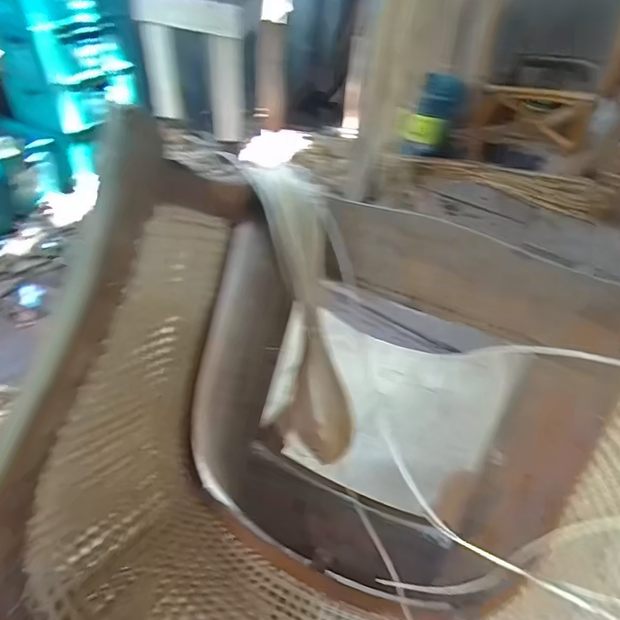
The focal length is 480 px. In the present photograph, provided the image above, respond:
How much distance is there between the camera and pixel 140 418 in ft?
1.892

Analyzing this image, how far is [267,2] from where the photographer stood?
2.067 meters

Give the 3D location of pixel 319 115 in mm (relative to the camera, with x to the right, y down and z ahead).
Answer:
(53, -1059, 2631)

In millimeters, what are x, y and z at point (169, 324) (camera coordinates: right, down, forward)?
(-160, 16, 549)

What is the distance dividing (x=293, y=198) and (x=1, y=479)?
435 millimetres

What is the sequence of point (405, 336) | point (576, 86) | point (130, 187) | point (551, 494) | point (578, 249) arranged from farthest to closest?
point (576, 86) > point (578, 249) > point (405, 336) > point (551, 494) > point (130, 187)

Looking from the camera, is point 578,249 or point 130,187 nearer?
point 130,187

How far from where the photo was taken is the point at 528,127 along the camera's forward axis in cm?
208.9

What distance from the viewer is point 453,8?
226.2 centimetres

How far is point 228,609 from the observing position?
1.952ft

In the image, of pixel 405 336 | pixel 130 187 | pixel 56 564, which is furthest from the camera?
pixel 405 336

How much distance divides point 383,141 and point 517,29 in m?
1.258

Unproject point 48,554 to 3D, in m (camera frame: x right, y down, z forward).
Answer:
(-0.263, 0.245, 0.485)

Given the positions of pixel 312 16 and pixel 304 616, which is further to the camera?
pixel 312 16

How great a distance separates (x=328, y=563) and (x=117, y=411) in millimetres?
399

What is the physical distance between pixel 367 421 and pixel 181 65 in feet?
5.721

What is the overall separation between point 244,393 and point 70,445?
316mm

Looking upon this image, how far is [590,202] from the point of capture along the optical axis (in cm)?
202.9

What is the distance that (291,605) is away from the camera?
0.628m

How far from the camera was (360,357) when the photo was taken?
4.123 feet

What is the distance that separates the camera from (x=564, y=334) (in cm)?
59.8

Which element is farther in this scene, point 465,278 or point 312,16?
point 312,16

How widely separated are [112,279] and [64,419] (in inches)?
5.67
